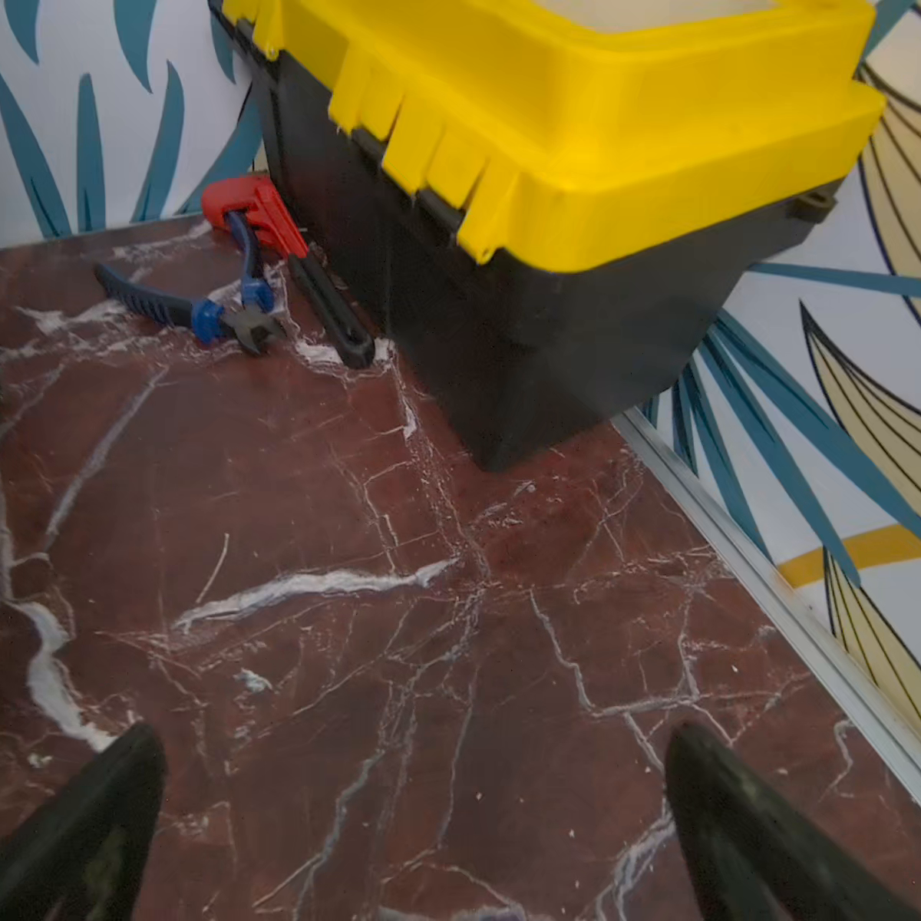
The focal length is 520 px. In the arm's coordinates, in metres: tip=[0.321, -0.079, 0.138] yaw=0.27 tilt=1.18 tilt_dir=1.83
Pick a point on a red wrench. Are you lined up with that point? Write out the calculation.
Red wrench: pixel (276, 216)
Spot straight below the gripper: (406, 842)
Gap right in the image ≈ -0.105 m
Gap up in the image ≈ 0.370 m
Image right, in the arm's axes = (cos(yaw), sin(yaw)) = (cos(0.27), sin(0.27)) = (0.964, 0.267)
Image up, in the arm's axes = (-sin(yaw), cos(yaw)) = (-0.267, 0.964)
Move = gap right × image right + gap up × image up = -0.105 × (0.964, 0.267) + 0.370 × (-0.267, 0.964) = (-0.200, 0.329) m
New position = tip + move = (0.321, -0.079) + (-0.200, 0.329) = (0.121, 0.250) m
Length of the move = √((-0.200)² + 0.329²) = 0.385 m
Lined up (within 0.02 m)? 0.385 ≥ 0.02, so no
